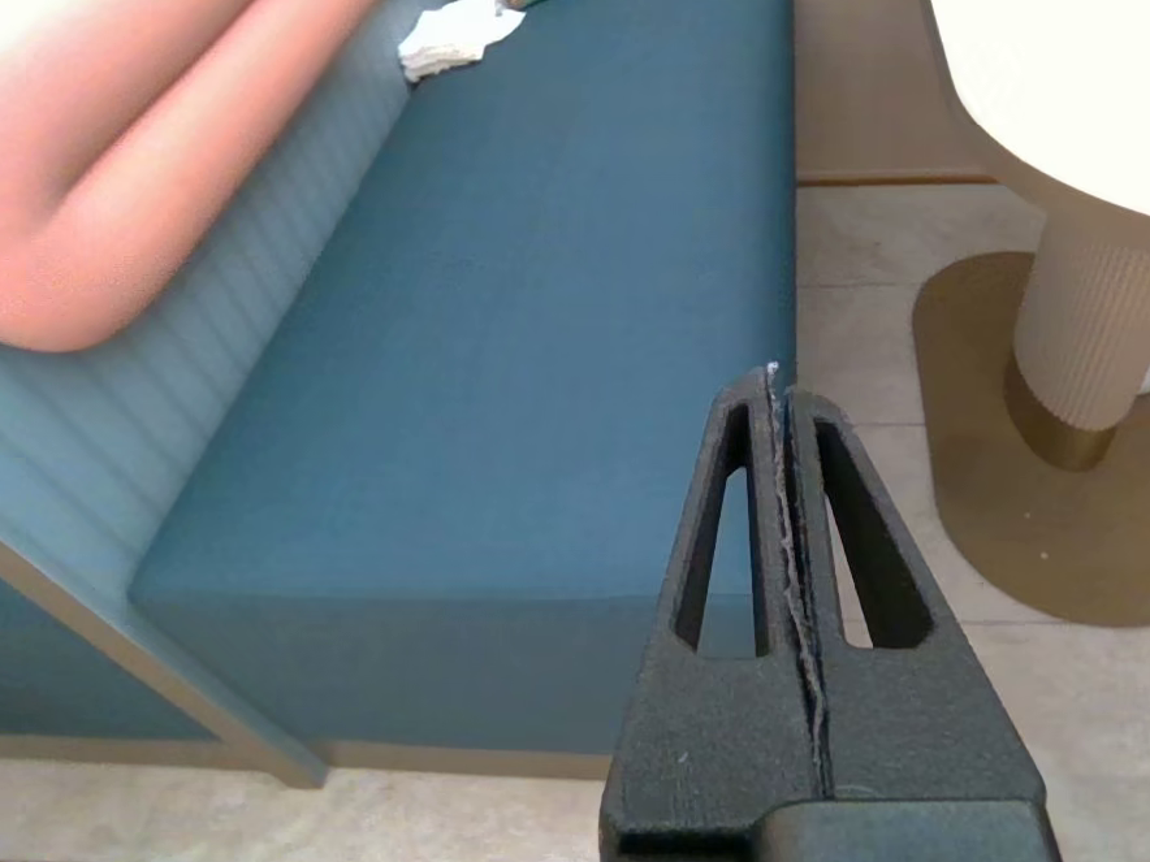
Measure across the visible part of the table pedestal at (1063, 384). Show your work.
True size: about 46.0 cm
Edge pixels: (1039, 253), (1107, 625)
Size in the image = sqrt((1107 - 1039)^2 + (625 - 253)^2) = 378 px
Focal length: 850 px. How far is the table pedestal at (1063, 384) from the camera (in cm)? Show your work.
Depth = focal length * true size / size in the image = 850 * 46.0 / 378 = 103.4 cm
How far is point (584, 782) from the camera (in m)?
0.966
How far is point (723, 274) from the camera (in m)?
0.786
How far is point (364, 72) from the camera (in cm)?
95.4
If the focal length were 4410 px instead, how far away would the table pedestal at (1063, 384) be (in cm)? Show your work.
Depth = focal length * true size / size in the image = 4410 * 46.0 / 378 = 536.7 cm
